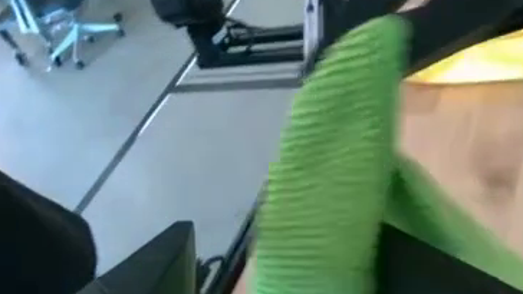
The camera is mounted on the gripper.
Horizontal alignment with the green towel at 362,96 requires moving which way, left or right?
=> Right
